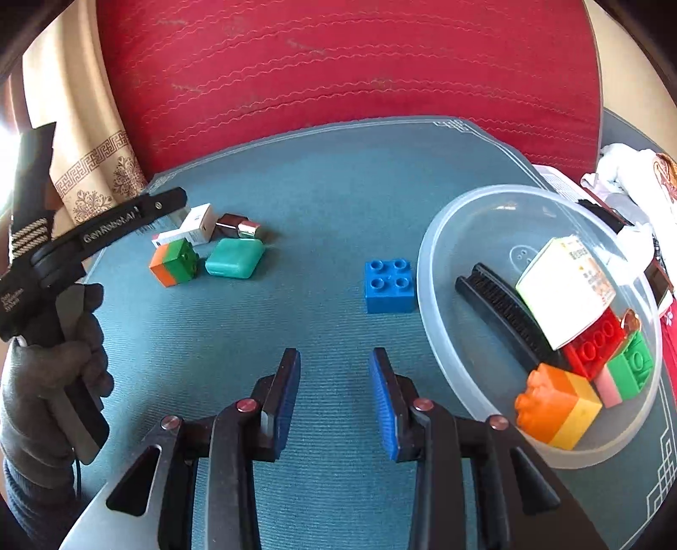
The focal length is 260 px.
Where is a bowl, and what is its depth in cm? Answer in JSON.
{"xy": [497, 226], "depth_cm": 18.5}
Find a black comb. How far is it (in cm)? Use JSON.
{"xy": [494, 300], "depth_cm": 14.2}
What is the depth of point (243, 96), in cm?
46.5
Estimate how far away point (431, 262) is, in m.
0.148
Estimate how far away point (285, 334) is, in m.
0.173
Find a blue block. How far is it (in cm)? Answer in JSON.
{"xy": [389, 281], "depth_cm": 16.3}
